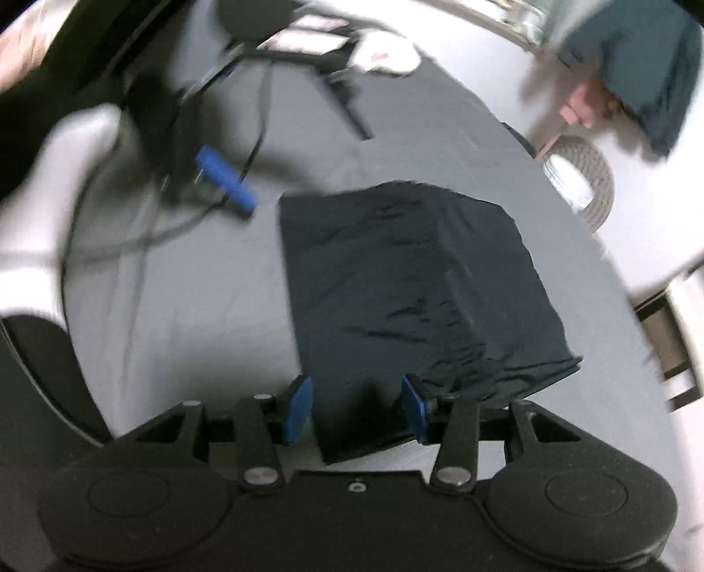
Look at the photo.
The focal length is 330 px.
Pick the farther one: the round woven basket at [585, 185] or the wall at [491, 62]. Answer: round woven basket
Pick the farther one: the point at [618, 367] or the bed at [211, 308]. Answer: point at [618, 367]
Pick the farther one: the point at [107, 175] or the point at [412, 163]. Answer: point at [412, 163]
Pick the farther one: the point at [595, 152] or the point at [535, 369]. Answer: point at [595, 152]
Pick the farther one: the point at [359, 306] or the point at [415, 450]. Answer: point at [359, 306]
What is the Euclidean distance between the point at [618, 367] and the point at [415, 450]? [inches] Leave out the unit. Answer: 13
